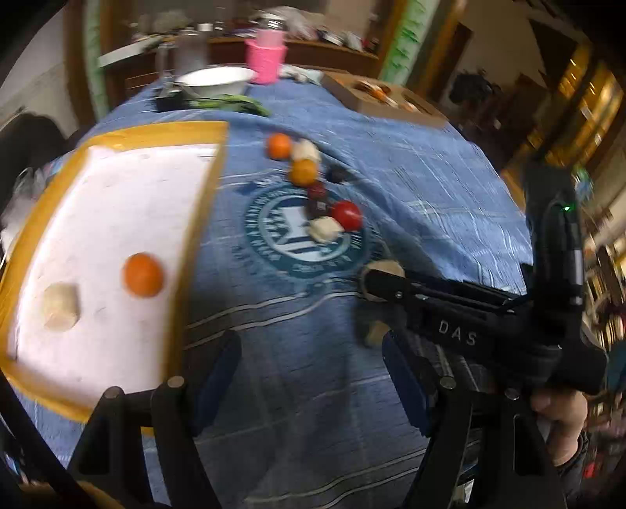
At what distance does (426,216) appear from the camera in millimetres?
277

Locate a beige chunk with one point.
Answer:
(61, 307)

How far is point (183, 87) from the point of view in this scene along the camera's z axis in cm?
26.9

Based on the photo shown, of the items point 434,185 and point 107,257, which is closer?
point 107,257

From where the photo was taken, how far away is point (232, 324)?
6.56 inches

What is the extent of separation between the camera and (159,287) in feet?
0.519

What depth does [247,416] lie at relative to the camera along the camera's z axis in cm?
13.4

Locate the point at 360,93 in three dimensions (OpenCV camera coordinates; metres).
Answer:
(0.128, -0.458, 0.495)

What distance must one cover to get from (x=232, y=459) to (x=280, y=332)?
101mm

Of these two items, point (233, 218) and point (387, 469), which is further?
point (233, 218)

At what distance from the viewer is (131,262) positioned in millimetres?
143

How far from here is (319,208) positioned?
0.727 feet

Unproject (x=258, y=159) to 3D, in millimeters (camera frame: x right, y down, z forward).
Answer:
(-65, -137, 272)

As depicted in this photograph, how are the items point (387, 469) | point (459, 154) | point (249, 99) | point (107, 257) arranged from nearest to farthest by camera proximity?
point (387, 469) → point (107, 257) → point (249, 99) → point (459, 154)

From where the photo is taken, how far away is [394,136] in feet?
1.263

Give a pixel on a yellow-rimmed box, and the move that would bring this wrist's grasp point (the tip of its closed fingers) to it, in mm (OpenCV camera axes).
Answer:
(204,196), offset (-91, -98, 55)

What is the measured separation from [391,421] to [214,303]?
6.34 inches

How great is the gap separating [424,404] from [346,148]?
0.333 m

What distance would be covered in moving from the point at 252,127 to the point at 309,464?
1.181 feet
